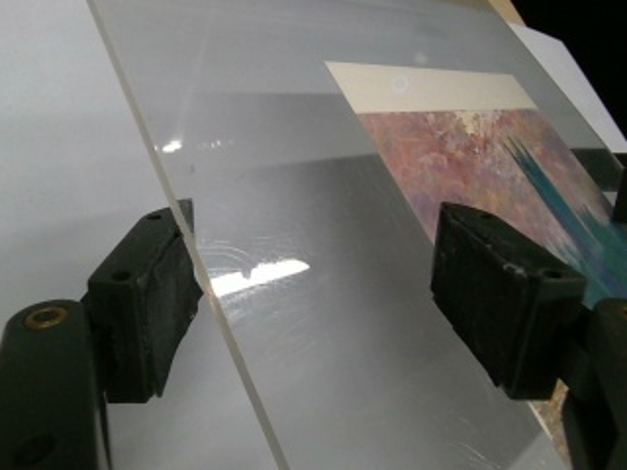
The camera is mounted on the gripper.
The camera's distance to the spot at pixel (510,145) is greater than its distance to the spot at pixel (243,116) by 7.3 cm.
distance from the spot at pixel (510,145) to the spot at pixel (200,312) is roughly 14.2 cm
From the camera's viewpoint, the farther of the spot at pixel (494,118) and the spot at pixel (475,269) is the spot at pixel (494,118).
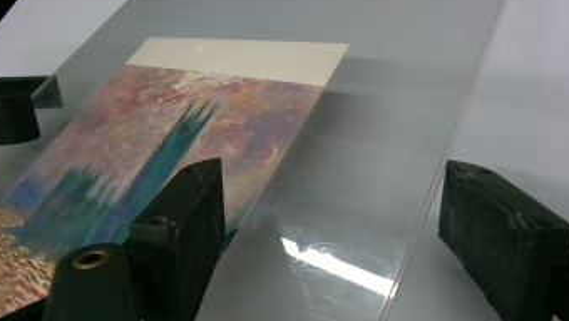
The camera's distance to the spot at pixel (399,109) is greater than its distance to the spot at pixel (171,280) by 7.7 cm.
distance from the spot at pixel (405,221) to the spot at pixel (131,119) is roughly 12.5 cm
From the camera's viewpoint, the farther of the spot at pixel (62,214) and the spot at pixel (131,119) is the spot at pixel (131,119).
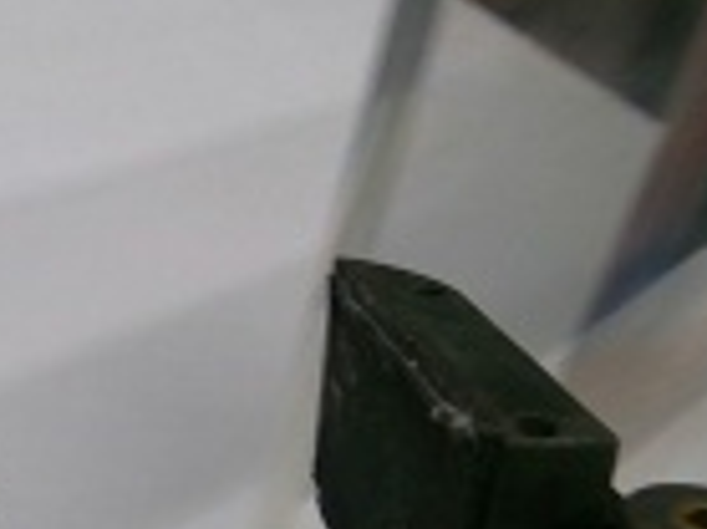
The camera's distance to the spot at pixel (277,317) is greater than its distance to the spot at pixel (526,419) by 28.8 cm.
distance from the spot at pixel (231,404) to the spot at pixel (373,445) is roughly 23.8 cm
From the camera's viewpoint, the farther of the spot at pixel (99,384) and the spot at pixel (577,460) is the spot at pixel (99,384).
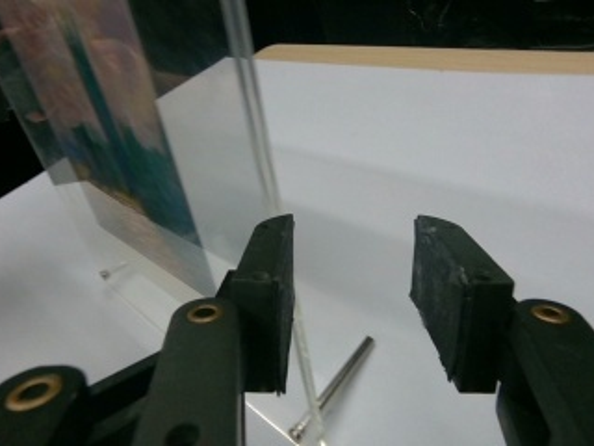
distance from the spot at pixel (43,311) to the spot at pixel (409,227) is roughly 30.5 cm
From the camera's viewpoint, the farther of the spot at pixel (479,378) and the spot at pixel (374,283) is the spot at pixel (374,283).
